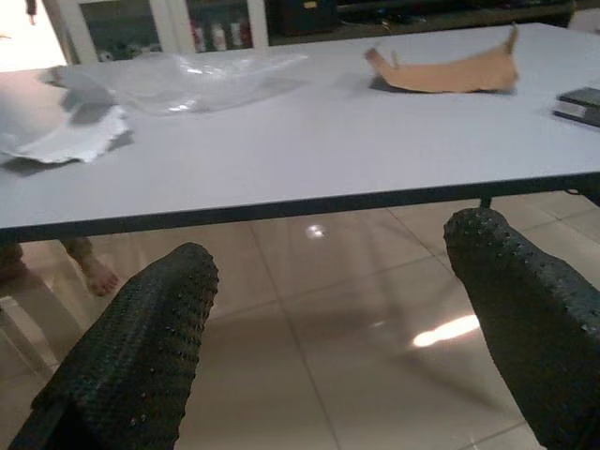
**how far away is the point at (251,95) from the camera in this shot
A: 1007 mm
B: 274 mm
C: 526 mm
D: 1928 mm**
C

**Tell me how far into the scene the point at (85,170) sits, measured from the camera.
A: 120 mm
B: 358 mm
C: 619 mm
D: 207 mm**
B

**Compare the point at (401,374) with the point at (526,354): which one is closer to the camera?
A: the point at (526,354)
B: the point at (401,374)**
A

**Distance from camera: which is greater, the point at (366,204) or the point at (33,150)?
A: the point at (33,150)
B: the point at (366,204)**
A

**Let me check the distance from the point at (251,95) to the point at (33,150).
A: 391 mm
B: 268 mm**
B

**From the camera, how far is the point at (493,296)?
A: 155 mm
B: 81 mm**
B

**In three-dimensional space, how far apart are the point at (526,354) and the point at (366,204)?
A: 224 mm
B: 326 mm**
A

